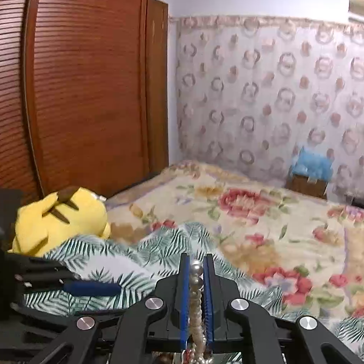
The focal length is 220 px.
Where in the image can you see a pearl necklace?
[196, 309]

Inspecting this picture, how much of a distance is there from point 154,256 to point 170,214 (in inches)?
15.89

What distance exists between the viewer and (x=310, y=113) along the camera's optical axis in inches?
62.79

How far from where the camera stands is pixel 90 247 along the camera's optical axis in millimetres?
426

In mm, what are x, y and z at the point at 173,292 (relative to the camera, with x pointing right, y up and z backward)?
(-4, -47, -87)

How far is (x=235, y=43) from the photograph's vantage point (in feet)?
5.594

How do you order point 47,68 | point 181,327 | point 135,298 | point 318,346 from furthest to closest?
point 47,68 → point 135,298 → point 181,327 → point 318,346

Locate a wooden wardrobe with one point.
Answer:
(19,90)

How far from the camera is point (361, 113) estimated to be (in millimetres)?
1305

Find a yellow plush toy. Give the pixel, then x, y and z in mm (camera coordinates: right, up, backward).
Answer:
[62,217], at (-419, -112, -681)

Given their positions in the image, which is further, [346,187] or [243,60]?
[243,60]

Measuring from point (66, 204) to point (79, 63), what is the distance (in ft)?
2.159

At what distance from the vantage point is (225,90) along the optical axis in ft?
6.330

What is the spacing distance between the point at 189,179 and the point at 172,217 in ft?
1.229

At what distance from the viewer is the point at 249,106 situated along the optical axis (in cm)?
186.9

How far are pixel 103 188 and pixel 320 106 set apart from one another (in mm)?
1775

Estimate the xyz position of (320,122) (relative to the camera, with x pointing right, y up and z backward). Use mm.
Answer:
(1164, 547, -1573)

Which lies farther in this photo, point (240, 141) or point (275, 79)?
point (240, 141)

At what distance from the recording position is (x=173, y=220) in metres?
0.999

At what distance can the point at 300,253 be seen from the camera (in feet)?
2.455
